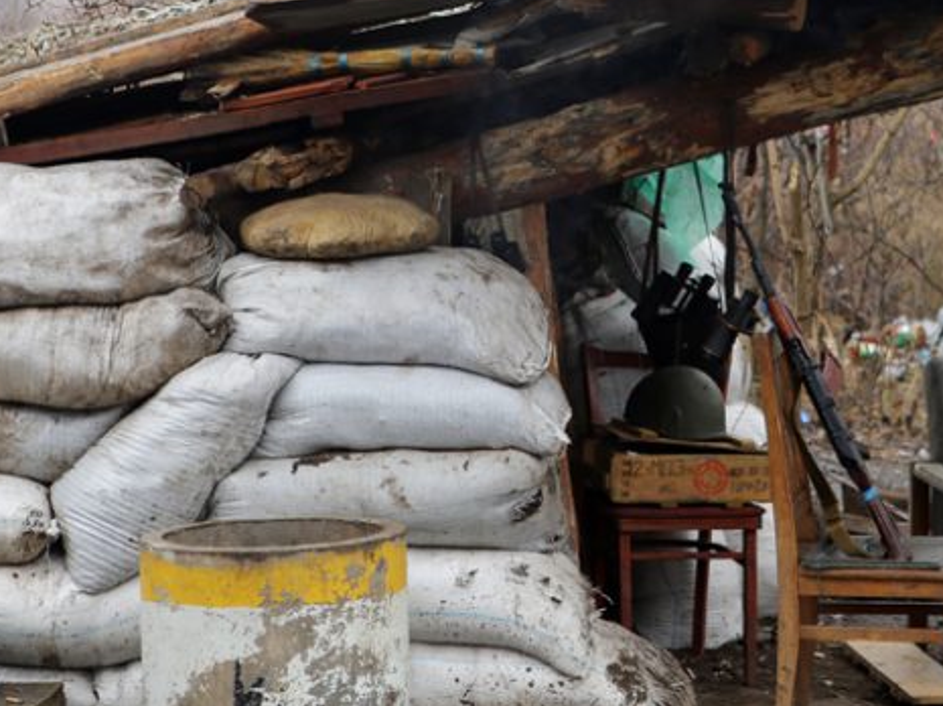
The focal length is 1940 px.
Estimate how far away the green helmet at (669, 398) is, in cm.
650.4
